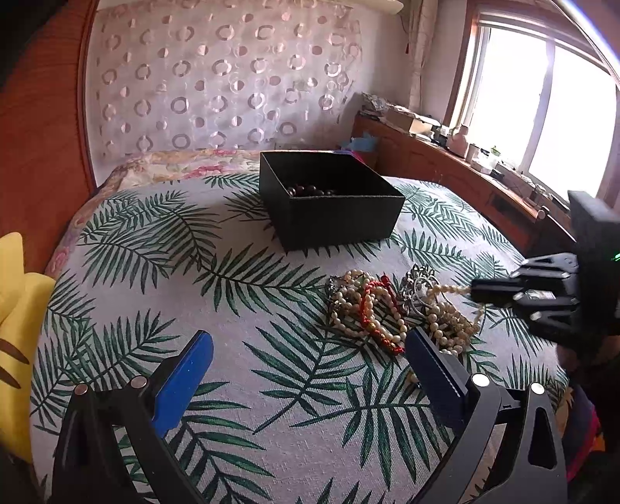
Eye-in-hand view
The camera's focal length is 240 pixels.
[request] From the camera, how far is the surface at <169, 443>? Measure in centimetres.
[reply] The z-distance from the camera to the surface at <169, 443> is 9 cm.
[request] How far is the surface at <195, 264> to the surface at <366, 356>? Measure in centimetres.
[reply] Going straight from the surface at <195, 264> to the surface at <366, 356> covers 16 cm.
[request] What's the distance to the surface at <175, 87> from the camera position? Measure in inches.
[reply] The distance between the lens and the surface at <175, 87> is 50 in.
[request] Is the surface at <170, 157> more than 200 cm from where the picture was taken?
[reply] nope
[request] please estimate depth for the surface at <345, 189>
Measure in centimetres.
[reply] Along the camera's viewing axis, the surface at <345, 189> is 32 cm out.
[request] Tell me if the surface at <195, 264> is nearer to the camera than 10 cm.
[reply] nope
